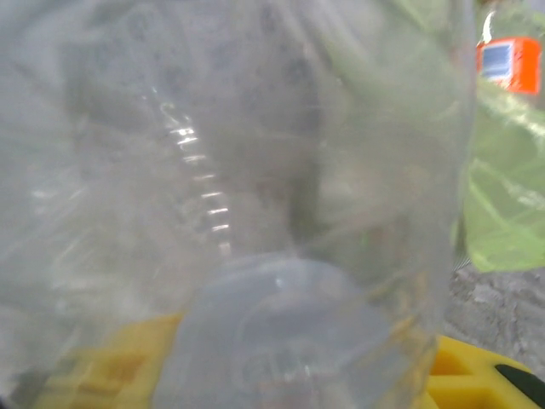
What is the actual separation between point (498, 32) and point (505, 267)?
264 mm

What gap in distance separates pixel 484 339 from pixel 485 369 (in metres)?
0.456

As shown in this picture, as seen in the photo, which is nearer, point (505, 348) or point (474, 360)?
point (474, 360)

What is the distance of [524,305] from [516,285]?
0.031 meters

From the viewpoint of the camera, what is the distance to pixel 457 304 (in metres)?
0.449

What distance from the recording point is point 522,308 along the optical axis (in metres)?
0.476

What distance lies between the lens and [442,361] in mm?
68

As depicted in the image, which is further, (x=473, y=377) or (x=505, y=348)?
(x=505, y=348)

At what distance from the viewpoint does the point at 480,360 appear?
0.063 meters

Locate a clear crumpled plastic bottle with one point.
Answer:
(256, 214)

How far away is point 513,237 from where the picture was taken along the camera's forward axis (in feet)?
0.708

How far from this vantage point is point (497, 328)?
1.456 feet

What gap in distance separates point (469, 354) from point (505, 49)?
0.328 m

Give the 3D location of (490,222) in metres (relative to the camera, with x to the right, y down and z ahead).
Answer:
(0.136, 0.011, 0.211)

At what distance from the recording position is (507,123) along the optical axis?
177 mm

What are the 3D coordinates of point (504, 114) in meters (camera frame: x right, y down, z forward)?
(0.122, -0.048, 0.177)

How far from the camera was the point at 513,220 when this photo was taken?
0.672 ft
